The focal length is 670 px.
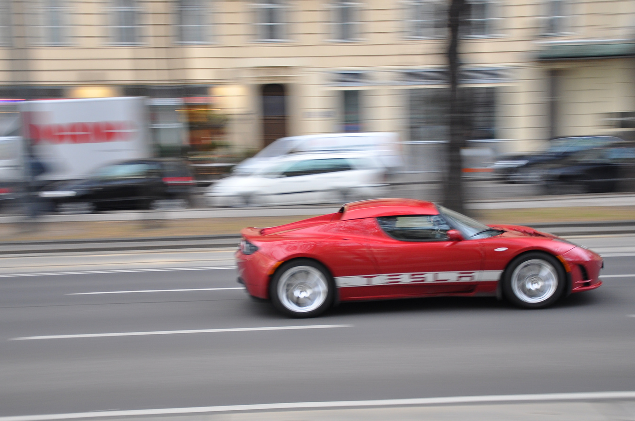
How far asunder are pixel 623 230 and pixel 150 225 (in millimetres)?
9393

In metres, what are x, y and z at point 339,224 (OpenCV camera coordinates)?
(0.24, 0.15, 7.08)

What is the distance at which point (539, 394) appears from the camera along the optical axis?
4.62m

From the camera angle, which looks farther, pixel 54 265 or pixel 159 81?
pixel 159 81

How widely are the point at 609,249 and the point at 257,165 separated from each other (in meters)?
9.59

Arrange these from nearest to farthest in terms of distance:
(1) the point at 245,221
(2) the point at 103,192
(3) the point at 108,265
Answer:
(3) the point at 108,265, (1) the point at 245,221, (2) the point at 103,192

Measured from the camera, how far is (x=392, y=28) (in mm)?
26092

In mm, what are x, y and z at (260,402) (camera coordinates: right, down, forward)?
(-402, 1357, 4689)

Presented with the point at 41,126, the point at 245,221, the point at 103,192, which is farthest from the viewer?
the point at 41,126

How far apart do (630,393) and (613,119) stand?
2456cm

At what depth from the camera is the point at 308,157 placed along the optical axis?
56.2 feet

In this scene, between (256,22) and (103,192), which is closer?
(103,192)

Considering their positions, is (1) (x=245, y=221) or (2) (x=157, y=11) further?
(2) (x=157, y=11)

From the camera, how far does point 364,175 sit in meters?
16.8

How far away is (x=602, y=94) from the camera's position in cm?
2676

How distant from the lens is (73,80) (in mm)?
26307

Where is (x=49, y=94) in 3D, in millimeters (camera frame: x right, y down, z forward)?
(-10632, -4613, 26306)

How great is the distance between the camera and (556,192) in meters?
18.2

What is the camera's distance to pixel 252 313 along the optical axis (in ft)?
23.8

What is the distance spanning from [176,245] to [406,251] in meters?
6.57

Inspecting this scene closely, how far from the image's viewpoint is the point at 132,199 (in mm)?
17077

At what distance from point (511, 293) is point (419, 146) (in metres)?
19.1

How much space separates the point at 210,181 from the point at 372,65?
8.21m
